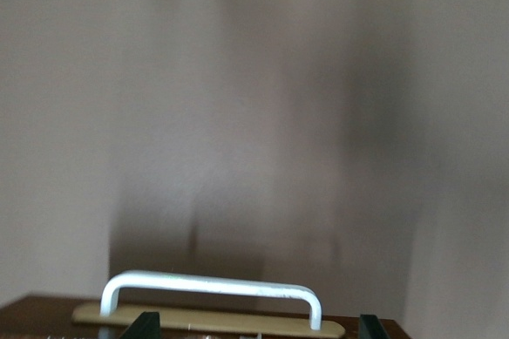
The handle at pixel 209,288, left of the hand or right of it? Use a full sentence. The lateral correction needed for the handle at pixel 209,288 is to the left.
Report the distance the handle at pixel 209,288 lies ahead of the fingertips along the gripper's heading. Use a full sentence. Depth-wise, along the approach, the handle at pixel 209,288 lies in front of the fingers by 101 mm.
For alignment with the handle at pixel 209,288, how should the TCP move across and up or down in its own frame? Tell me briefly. It's 47 mm left and 21 mm down.
